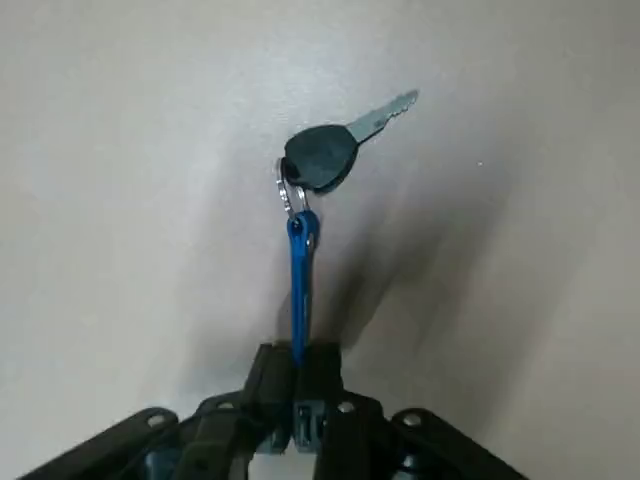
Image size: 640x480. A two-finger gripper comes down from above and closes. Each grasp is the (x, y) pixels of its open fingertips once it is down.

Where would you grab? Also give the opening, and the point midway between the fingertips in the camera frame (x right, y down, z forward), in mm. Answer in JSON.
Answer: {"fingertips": [[247, 202], [346, 233]], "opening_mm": 45, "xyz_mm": [-11, -11, 168]}

